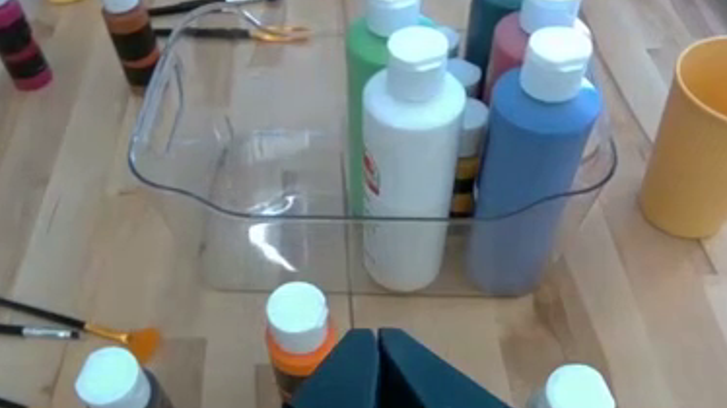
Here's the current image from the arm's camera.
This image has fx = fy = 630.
(1) To nest the blue bottle seen at 545,102 onto the white bottle seen at 415,94, which horizontal direction must the blue bottle seen at 545,102 move as the camera sees it: left or right?
Solution: Left.
(2) Would cropping away the right half of the photo leave the blue bottle seen at 545,102 in it?
Solution: No.
